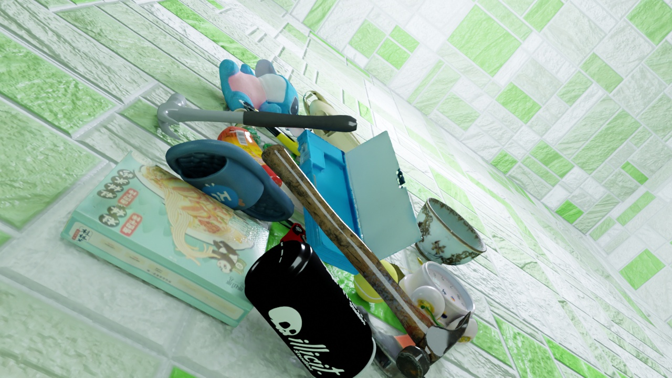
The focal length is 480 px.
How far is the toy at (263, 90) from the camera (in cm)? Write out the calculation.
Edge pixels: (221, 87), (294, 88)
Physical size ≈ 15.3 cm
Size in pixels = √((294 - 221)² + (88 - 87)²) = 73 px
Distance from the camera = focal length · physical size / size in pixels = 480 · 15.3 / 73 = 100.6 cm
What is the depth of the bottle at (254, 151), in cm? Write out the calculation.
Edge pixels: (219, 134), (282, 181)
Physical size ≈ 12.7 cm
Size in pixels = √((282 - 219)² + (181 - 134)²) = 79 px
Distance from the camera = focal length · physical size / size in pixels = 480 · 12.7 / 79 = 77.2 cm
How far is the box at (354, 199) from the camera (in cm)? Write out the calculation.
Edge pixels: (357, 146), (357, 273)
Physical size ≈ 18.6 cm
Size in pixels = 273 - 146 = 127 px
Distance from the camera = focal length · physical size / size in pixels = 480 · 18.6 / 127 = 70.3 cm
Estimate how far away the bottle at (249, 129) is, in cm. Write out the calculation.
Edge pixels: (239, 108), (258, 145)
Physical size ≈ 7.6 cm
Size in pixels = √((258 - 239)² + (145 - 108)²) = 42 px
Distance from the camera = focal length · physical size / size in pixels = 480 · 7.6 / 42 = 86.9 cm
